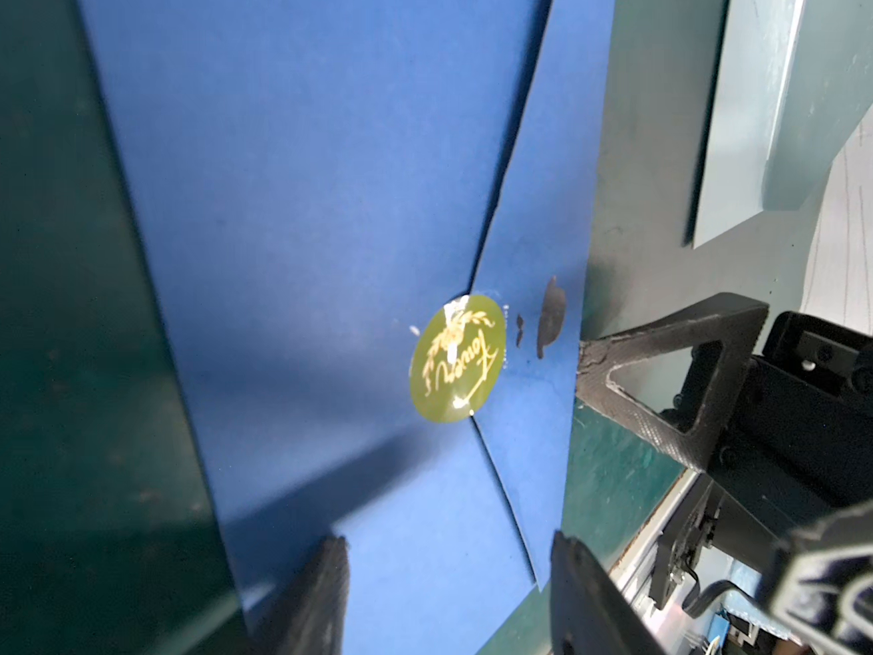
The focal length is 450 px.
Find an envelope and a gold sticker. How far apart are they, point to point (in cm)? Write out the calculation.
Envelope: pixel (354, 82), depth ≈ 7.3 cm
Gold sticker: pixel (456, 363), depth ≈ 10.9 cm
Difference across the image ≈ 5.0 cm
Depth difference = 10.9 − 7.3 = 3.6 cm
Distance = √(difference across the image² + depth difference²) = √(5.0² + 3.6²) = 6.2 cm
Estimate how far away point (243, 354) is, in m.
0.071
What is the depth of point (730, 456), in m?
0.170
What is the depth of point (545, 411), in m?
0.147
